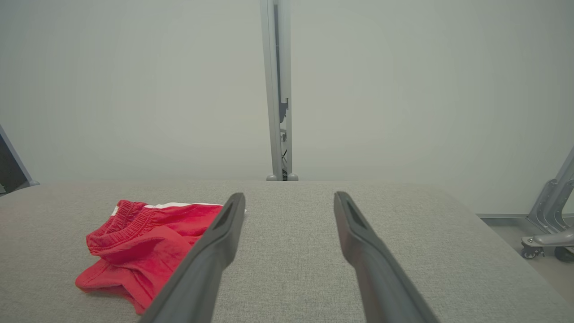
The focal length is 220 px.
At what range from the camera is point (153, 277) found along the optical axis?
227 millimetres

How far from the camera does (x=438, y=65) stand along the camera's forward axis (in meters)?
0.61

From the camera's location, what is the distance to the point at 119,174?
81.5 cm

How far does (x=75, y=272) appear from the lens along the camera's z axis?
271 millimetres

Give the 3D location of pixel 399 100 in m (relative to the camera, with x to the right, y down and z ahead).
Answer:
(0.343, -0.240, 0.662)

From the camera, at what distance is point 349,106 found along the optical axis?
0.68 metres

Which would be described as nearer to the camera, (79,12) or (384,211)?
(384,211)

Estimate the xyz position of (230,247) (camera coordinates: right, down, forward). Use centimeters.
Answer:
(-2.1, 2.6, 8.3)

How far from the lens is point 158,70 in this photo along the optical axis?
0.65 meters

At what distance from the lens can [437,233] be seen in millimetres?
333

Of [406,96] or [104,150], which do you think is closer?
[406,96]

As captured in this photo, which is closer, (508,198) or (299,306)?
(299,306)

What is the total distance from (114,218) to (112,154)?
0.64m

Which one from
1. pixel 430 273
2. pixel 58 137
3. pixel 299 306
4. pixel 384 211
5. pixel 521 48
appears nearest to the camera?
pixel 299 306

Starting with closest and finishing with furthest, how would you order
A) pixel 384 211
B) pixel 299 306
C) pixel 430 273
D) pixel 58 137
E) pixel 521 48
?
pixel 299 306, pixel 430 273, pixel 384 211, pixel 521 48, pixel 58 137

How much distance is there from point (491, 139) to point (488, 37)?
1.025ft

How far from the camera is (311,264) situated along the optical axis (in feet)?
0.92

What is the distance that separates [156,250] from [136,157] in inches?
26.87

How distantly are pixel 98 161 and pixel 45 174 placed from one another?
0.836 feet

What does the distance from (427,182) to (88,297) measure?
3.011ft

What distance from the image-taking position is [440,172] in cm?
76.5

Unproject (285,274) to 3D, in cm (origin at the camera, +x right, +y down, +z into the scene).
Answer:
(-0.1, 11.5, 26.6)

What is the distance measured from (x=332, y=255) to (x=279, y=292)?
0.09 m
